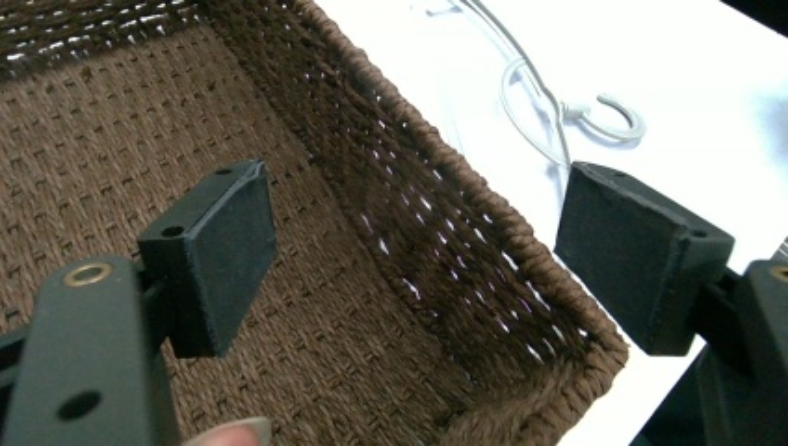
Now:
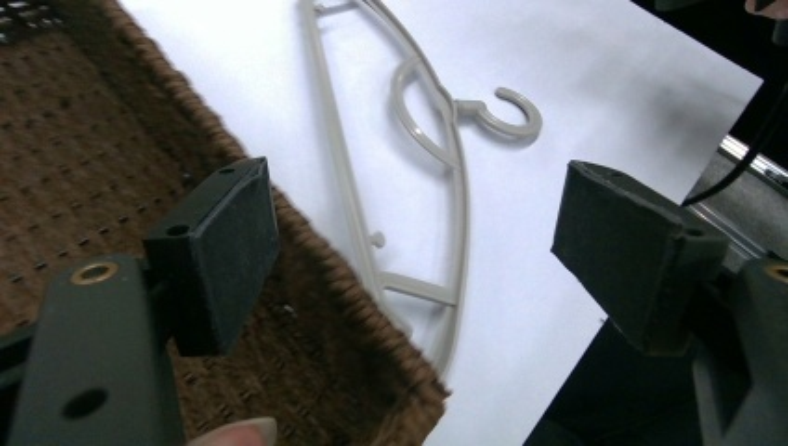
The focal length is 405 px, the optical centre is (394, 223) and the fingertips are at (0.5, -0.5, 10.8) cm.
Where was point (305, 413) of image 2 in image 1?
[424, 380]
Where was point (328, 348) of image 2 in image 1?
[456, 317]
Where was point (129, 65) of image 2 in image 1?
[297, 48]
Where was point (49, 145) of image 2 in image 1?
[199, 122]
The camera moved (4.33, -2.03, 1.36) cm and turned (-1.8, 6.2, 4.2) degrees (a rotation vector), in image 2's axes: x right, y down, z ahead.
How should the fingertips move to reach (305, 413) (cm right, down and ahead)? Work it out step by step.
Match in image 1: (424, 380)
Lens distortion: small
With the camera's turn undone = (424, 380) rotated by (1.8, -6.2, -4.2) degrees = (391, 364)
Parallax in x = 391 - 305 = 86 px
Pixels from centre = 391 - 394 = -3 px
Depth = (focal length * move right - pixels from centre * move ahead) / parallax = (405 * 4.33 - (-3) * 1.36) / 86 = (1753.65 - (-4.08)) / 86 = 1757.73 / 86 = 20.4 cm
Right of the camera = (x - centre x) * depth / focal length = (305 - 394) * 20.4 / 405 = -4.5 cm
Down from the camera = (y - centre y) * depth / focal length = (413 - 223) * 20.4 / 405 = 9.6 cm
From the fingertips = (right, down, depth) - fingertips = (-4.5, 9.6, 20.4) - (0.5, -0.5, 10.8) = (-5.0, 10.1, 9.6) cm
Between the fingers? no
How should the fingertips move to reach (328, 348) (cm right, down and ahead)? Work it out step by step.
Match in image 1: (456, 317)
Lens distortion: small
With the camera's turn undone = (456, 317) rotated by (1.8, -6.2, -4.2) degrees = (418, 300)
Parallax in x = 418 - 328 = 90 px
Pixels from centre = 418 - 394 = 24 px
Depth = (focal length * move right - pixels from centre * move ahead) / parallax = (405 * 4.33 - 24 * 1.36) / 90 = (1753.65 - 32.64) / 90 = 1721.01 / 90 = 19.1 cm
Right of the camera = (x - centre x) * depth / focal length = (328 - 394) * 19.1 / 405 = -3.1 cm
Down from the camera = (y - centre y) * depth / focal length = (348 - 223) * 19.1 / 405 = 5.9 cm
From the fingertips = (right, down, depth) - fingertips = (-3.1, 5.9, 19.1) - (0.5, -0.5, 10.8) = (-3.6, 6.4, 8.3) cm
Between the fingers? no
